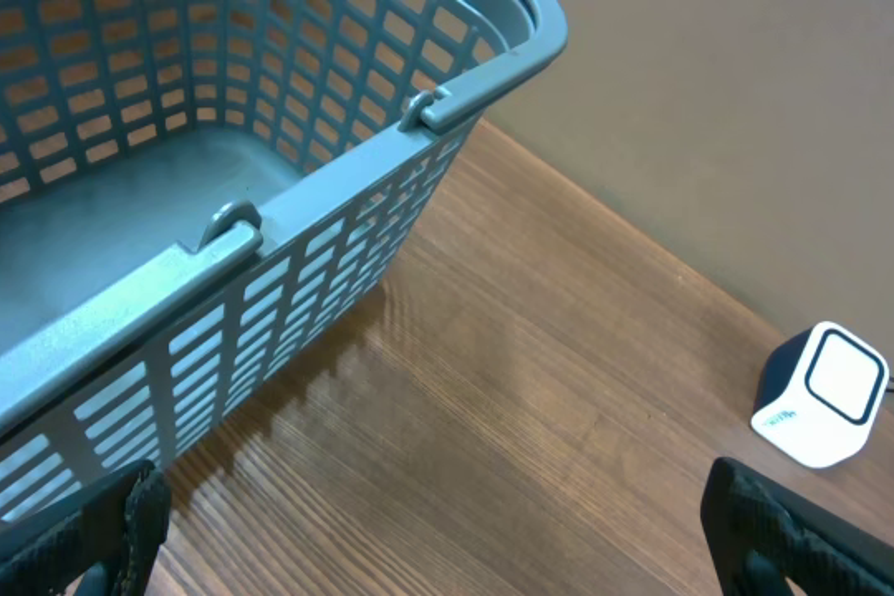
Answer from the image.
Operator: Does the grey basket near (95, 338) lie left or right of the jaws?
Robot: Left
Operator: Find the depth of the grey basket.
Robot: 12.6 centimeters
